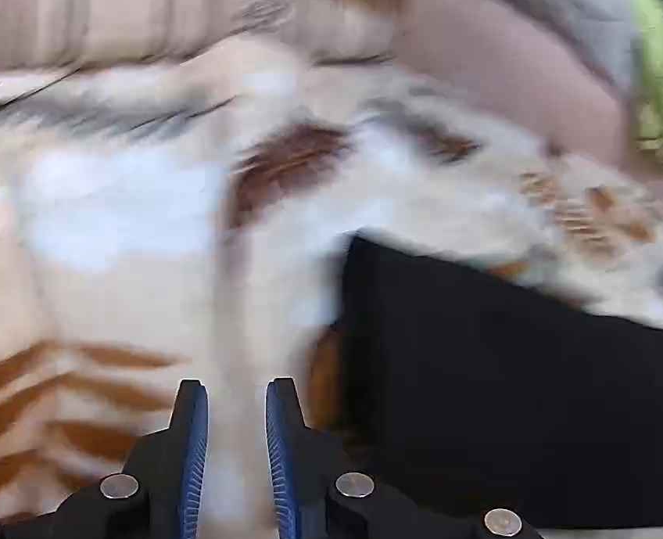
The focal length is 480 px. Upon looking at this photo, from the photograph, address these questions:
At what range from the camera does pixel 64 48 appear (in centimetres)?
25.3

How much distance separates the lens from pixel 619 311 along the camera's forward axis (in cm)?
35.5

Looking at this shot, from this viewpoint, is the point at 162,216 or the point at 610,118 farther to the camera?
the point at 610,118

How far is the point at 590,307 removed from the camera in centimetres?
34.2

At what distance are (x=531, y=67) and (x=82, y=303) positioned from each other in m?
0.74

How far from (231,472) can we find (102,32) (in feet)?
0.95

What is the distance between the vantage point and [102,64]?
27.4cm

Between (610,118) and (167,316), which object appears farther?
(610,118)

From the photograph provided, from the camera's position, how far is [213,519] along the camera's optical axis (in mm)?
120

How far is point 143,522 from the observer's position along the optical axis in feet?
0.22

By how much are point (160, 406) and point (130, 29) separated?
0.888ft

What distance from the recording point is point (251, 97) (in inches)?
10.76

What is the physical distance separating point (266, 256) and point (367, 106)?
0.26 meters

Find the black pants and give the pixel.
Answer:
[543,386]

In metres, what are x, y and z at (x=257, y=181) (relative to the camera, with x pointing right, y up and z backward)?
(-0.038, 0.046, -0.246)

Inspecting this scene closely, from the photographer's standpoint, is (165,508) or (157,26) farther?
(157,26)

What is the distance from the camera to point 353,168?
314 mm

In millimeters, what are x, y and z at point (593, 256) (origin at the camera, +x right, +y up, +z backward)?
(253, 12, -411)
